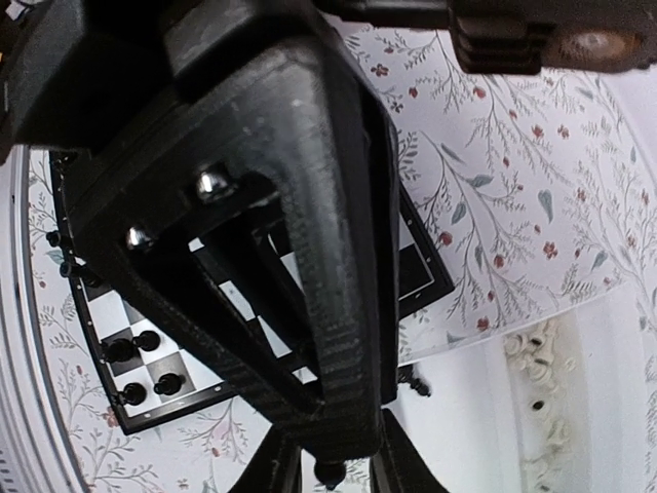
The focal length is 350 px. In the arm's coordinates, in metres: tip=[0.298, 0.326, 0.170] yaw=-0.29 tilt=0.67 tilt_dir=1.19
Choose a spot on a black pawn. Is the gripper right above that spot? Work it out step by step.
Black pawn: at (169, 384)
Where the gripper would land: (334, 423)
Error right in the picture ≈ -0.108 m
Error up in the picture ≈ -0.015 m, ignoring height (the point only appears above the landing spot because of the viewpoint)
Picture right, in the arm's axes = (cos(yaw), sin(yaw)) = (cos(-0.29), sin(-0.29)) = (0.958, -0.286)
Picture up, in the arm's axes = (-sin(yaw), cos(yaw)) = (0.286, 0.958)
Move = error right × picture right + error up × picture up = -0.108 × (0.958, -0.286) + (-0.015) × (0.286, 0.958) = (-0.108, 0.017) m
Goal = tip + move = (0.298, 0.326) + (-0.108, 0.017) = (0.190, 0.343) m
Length of the move = √((-0.108)² + 0.017²) = 0.109 m
Lined up (within 0.02 m)? 0.109 ≥ 0.02, so no
